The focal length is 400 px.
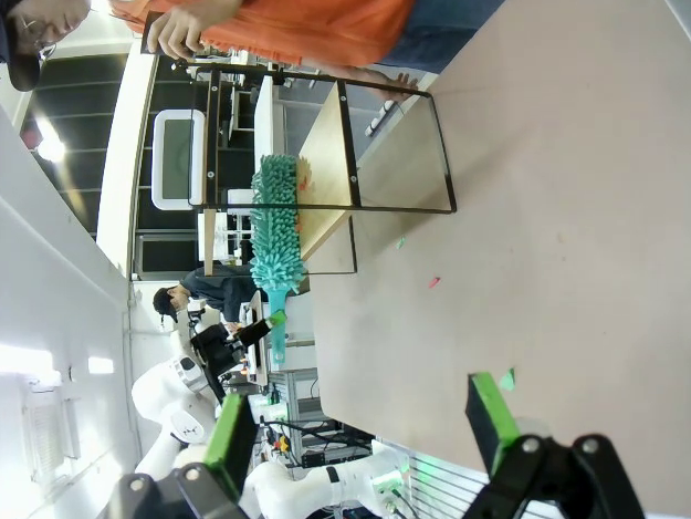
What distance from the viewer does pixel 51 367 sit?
2.427 metres

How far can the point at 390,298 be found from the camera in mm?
753

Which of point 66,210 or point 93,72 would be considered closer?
point 66,210

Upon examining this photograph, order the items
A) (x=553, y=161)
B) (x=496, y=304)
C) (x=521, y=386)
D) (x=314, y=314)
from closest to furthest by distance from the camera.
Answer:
1. (x=553, y=161)
2. (x=521, y=386)
3. (x=496, y=304)
4. (x=314, y=314)

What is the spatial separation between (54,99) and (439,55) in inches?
231.16

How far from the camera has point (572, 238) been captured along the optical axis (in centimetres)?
35.8

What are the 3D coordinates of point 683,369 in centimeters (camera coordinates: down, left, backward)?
(8.8, -28.0, -23.2)

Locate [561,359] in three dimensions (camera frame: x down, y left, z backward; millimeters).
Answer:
(104, -229, -368)

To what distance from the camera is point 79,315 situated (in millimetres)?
3180

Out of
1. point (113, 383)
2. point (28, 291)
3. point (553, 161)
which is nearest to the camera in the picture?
point (553, 161)

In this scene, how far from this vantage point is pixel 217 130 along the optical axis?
0.443 metres

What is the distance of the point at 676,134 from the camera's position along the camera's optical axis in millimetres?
234

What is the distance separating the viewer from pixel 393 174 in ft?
2.392

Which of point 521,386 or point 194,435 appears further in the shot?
point 194,435

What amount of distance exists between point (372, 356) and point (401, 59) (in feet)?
2.055

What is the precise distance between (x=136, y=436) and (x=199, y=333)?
17.039ft

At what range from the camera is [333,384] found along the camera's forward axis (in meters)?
1.089

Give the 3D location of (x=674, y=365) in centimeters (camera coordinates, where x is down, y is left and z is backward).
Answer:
(8.7, -27.6, -24.1)

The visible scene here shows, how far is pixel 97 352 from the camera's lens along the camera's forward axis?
3615mm

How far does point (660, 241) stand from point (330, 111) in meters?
0.457

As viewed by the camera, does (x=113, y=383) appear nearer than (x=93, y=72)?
Yes

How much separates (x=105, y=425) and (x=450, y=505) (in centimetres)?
409.9

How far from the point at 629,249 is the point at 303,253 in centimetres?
54.2
